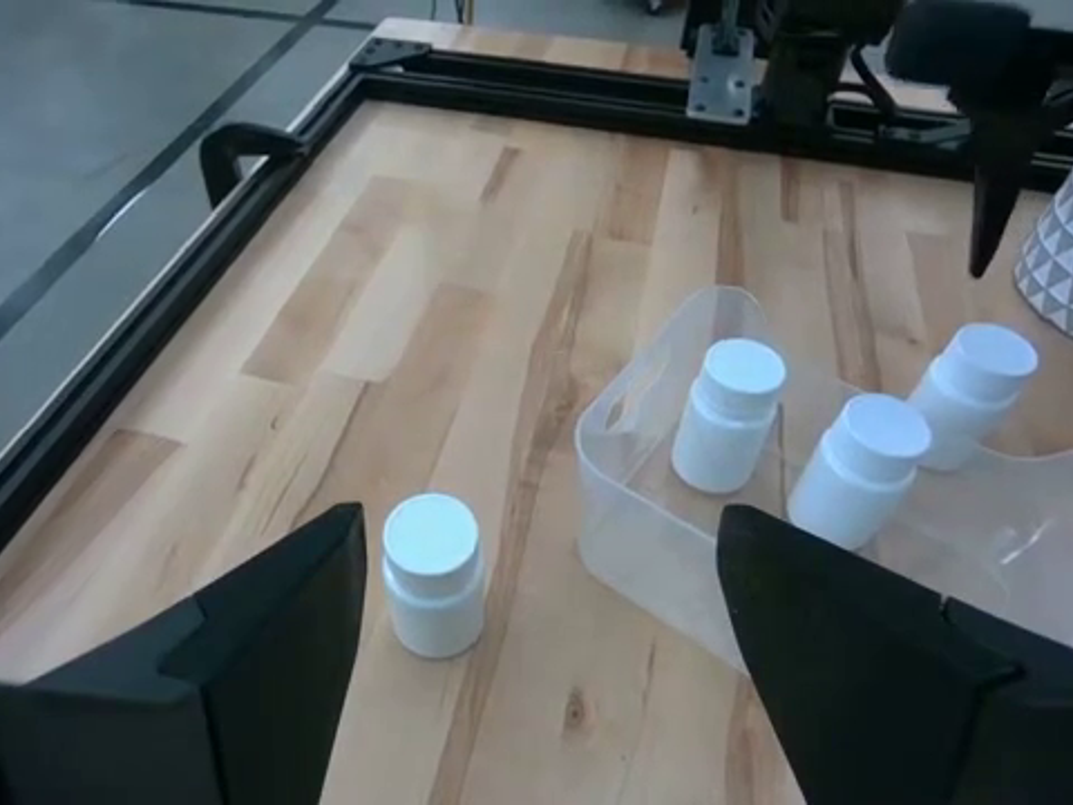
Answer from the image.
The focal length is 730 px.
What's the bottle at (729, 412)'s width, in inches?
About 1.5 in
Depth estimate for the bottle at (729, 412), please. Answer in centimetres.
About 33.4 cm
